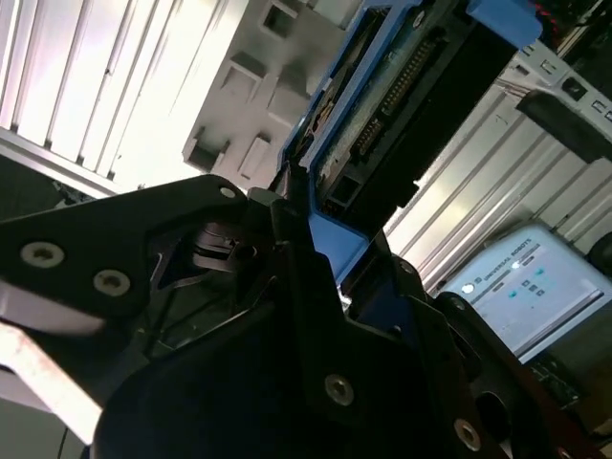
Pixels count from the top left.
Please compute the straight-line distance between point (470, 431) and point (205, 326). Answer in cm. Close to 172.8 cm.
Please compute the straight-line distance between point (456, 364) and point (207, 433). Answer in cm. Close to 5.6 cm.
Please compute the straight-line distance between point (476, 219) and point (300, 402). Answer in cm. Close to 52.6 cm.
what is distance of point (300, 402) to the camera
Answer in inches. It's 2.4 in away.
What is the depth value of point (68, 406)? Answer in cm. 6.1 cm.
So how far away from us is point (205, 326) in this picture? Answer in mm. Looks like 1683 mm.
